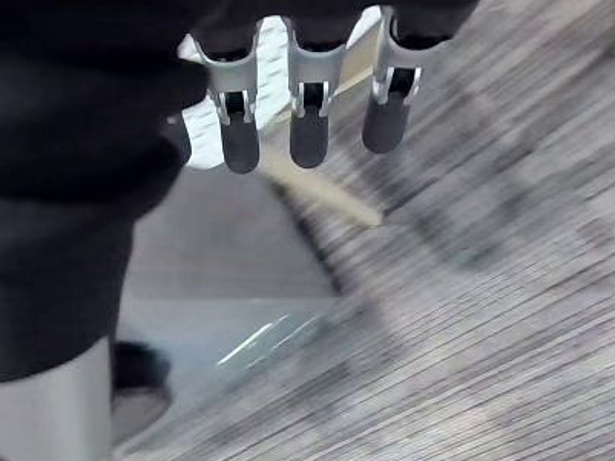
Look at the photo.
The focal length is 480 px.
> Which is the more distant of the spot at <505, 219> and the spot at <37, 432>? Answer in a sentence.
The spot at <505, 219> is further away.
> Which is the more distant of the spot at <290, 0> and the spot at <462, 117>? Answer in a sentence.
The spot at <462, 117> is further away.
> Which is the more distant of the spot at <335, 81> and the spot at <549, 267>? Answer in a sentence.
The spot at <549, 267> is further away.
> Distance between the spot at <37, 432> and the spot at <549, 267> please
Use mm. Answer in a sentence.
I get 726 mm.
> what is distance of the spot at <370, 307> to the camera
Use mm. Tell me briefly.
797 mm.
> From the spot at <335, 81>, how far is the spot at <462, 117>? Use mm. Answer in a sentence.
It comes to 672 mm.
